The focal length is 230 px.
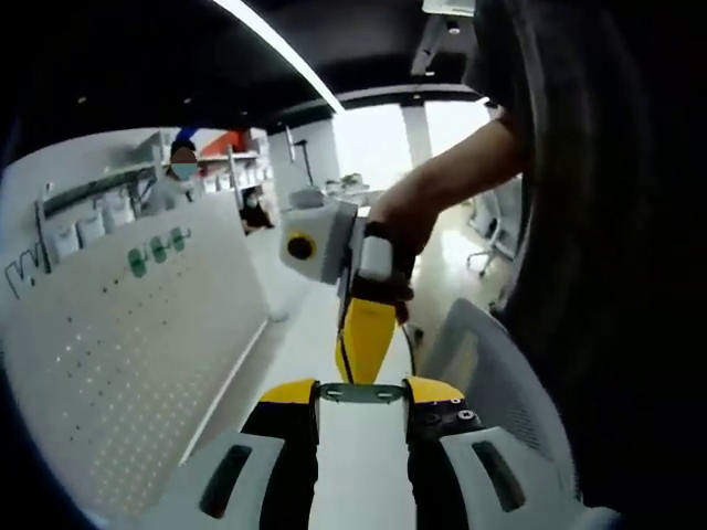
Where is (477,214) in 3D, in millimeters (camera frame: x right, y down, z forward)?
(1138, -519, 1968)

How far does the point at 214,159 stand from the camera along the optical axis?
2757 millimetres

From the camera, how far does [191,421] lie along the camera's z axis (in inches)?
11.07

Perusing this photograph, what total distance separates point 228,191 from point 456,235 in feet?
10.661

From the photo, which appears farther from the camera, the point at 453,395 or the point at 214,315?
the point at 214,315

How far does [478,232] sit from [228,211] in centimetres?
199.3

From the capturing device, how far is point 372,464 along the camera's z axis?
0.245 metres

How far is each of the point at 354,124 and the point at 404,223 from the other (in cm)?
537.6

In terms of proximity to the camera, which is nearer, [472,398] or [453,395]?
[453,395]

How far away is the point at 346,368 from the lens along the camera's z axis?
12.7 centimetres

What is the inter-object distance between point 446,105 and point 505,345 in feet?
19.102

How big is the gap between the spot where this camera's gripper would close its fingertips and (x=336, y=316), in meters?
0.485

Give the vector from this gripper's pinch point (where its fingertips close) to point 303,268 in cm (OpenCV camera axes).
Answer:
(-4.8, -5.1, 9.3)

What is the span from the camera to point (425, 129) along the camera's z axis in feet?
14.687

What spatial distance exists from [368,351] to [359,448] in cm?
27.2

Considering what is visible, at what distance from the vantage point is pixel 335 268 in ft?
0.718

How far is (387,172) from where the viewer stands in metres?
4.909

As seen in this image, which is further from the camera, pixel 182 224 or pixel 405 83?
pixel 405 83

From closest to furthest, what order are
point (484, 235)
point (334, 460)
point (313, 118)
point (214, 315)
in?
1. point (334, 460)
2. point (214, 315)
3. point (484, 235)
4. point (313, 118)

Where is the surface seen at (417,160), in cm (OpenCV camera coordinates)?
(135.5, -247.0, 479.4)

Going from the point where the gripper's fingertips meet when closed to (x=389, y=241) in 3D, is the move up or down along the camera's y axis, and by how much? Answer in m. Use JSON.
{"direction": "up", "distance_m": 0.071}

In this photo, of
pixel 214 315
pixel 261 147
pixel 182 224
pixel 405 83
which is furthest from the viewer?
pixel 261 147

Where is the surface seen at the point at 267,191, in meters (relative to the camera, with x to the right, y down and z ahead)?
(-1.842, -1.612, 4.414)

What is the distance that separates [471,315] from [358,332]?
8.89 inches

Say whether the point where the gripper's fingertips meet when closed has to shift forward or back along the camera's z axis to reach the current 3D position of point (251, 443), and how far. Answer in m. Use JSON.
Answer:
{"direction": "back", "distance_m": 0.074}

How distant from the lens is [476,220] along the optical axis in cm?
197.1

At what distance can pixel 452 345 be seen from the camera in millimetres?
301
